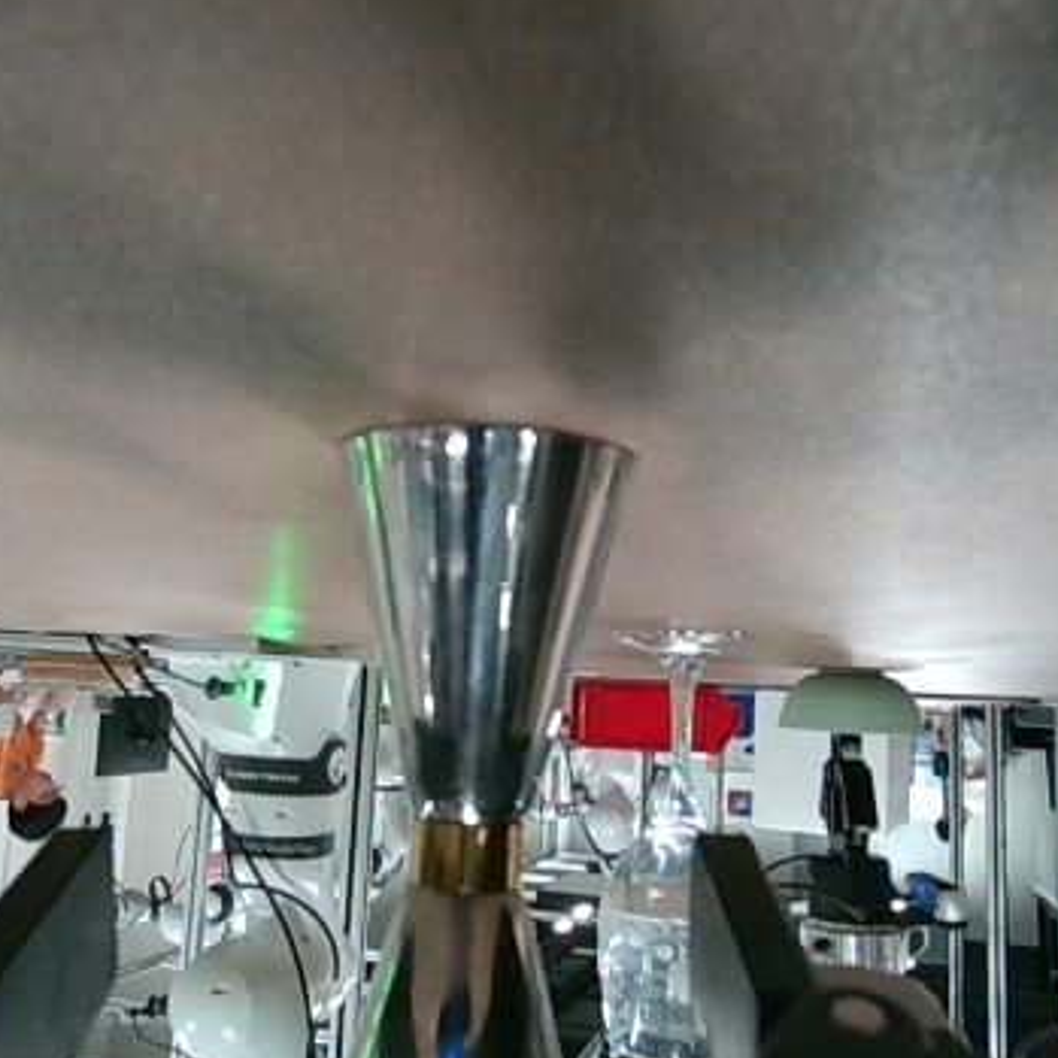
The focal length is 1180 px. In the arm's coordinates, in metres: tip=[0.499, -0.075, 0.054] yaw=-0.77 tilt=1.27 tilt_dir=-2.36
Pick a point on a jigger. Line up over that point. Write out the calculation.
Jigger: at (480, 613)
Spot straight below the gripper: (418, 472)
Error right in the image ≈ 0.010 m
Error up in the image ≈ 0.027 m (as if seen from straight overhead; perspective puts the point's pixel below the landing spot)
Image right, in the arm's axes = (cos(yaw), sin(yaw)) = (cos(-0.77), sin(-0.77)) = (0.718, -0.696)
Image up, in the arm's axes = (-sin(yaw), cos(yaw)) = (0.696, 0.718)
Move = error right · image right + error up · image up = 0.010 · (0.718, -0.696) + 0.027 · (0.696, 0.718) = (0.026, 0.012) m
Target = tip + move = (0.499, -0.075) + (0.026, 0.012) = (0.525, -0.063) m
Length of the move = √(0.026² + 0.012²) = 0.029 m
Lined up to begin with (within 0.02 m)? 0.029 ≥ 0.02, so no
